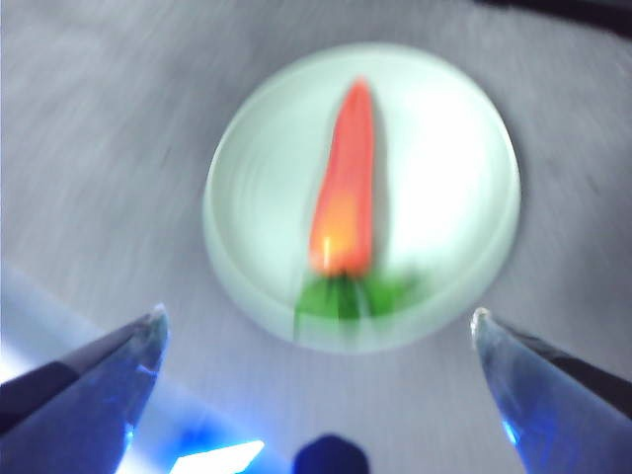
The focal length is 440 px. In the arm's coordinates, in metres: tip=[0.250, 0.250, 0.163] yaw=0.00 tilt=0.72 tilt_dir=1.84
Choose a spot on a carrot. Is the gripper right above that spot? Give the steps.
Carrot: at (346, 189)
Spot straight below the gripper: (377, 354)
Gap right in the image ≈ -0.012 m
Gap up in the image ≈ 0.096 m
Image right, in the arm's axes = (cos(yaw), sin(yaw)) = (cos(0.00), sin(0.00)) = (1.000, 0.000)
Image up, in the arm's axes = (-sin(yaw), cos(yaw)) = (0.000, 1.000)
Move = gap right * image right + gap up * image up = -0.012 * (1.000, 0.000) + 0.096 * (0.000, 1.000) = (-0.012, 0.096) m
New position = tip + move = (0.250, 0.250) + (-0.012, 0.096) = (0.238, 0.346) m
Distance to move = sqrt((-0.012)^2 + 0.096^2) = 0.097 m
Lined up (within 0.02 m)? 0.097 >= 0.02, so no
